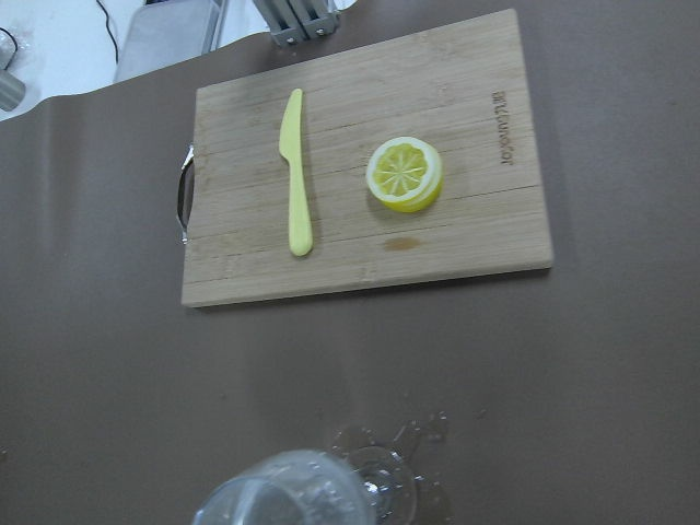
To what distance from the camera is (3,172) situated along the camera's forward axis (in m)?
0.637

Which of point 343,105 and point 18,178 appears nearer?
point 343,105

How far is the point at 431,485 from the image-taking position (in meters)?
0.380

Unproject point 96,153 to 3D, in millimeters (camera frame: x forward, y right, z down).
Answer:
(591, -298, -126)

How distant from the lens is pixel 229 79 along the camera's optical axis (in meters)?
0.554

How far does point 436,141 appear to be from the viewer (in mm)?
439

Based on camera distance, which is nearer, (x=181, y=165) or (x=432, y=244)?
(x=432, y=244)

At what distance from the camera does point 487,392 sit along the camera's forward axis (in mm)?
386

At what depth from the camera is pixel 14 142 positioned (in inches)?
25.38

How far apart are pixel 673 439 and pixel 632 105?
0.842 ft

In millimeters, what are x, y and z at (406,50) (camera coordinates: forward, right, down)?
(476, 52, -198)

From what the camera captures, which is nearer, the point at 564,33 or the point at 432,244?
the point at 432,244

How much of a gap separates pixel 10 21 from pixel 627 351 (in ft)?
3.616

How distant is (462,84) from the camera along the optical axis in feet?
1.467

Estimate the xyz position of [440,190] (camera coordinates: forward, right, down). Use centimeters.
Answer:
(42.4, 7.5, -5.9)

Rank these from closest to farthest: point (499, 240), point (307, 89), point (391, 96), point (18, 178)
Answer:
point (499, 240) < point (391, 96) < point (307, 89) < point (18, 178)

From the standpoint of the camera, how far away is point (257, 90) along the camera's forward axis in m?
0.519

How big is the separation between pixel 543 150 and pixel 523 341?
161mm

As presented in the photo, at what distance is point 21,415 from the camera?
52.2cm

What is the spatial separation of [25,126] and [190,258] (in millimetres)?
347

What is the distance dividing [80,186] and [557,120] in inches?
20.23

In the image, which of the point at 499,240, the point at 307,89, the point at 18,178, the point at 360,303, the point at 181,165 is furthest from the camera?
the point at 18,178

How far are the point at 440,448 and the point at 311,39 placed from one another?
0.415 meters
